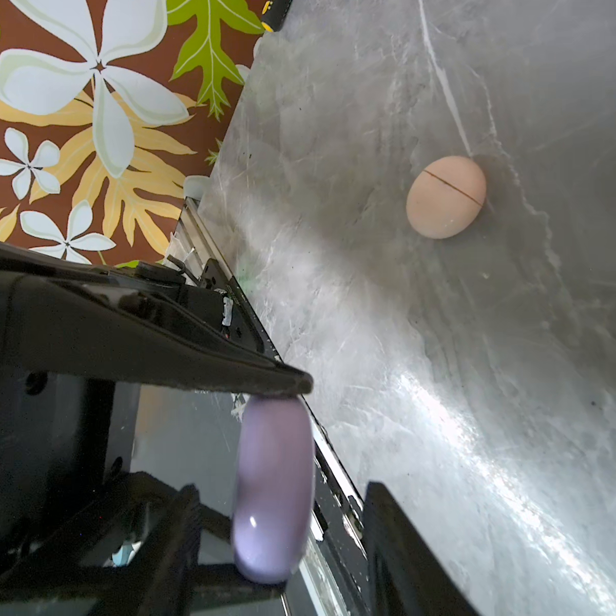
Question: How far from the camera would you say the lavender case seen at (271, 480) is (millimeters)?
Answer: 87

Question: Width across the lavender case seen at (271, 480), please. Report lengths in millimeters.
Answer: 20

